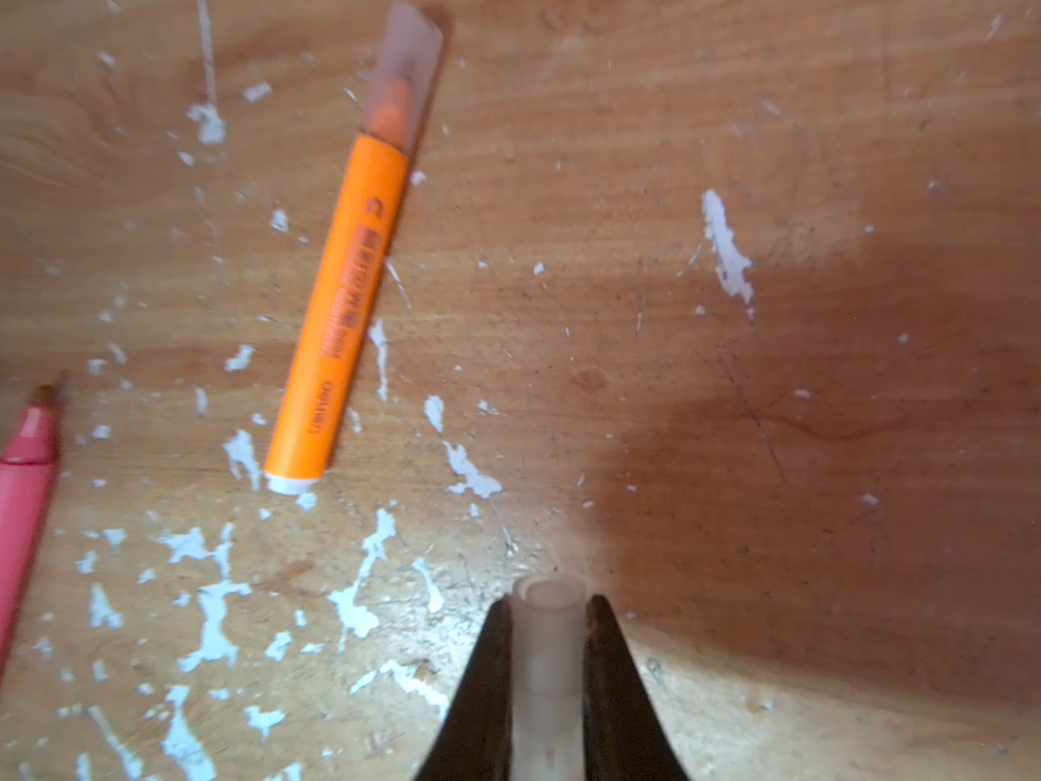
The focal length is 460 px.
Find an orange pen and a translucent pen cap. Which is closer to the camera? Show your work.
Orange pen: at (342, 302), depth ≈ 13.0 cm
Translucent pen cap: at (545, 643), depth ≈ 7.8 cm
Depths: 7.8 < 13.0
Closer: translucent pen cap
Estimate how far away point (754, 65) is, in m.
0.118
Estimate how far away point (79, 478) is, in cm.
16.7
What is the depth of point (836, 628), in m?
0.109
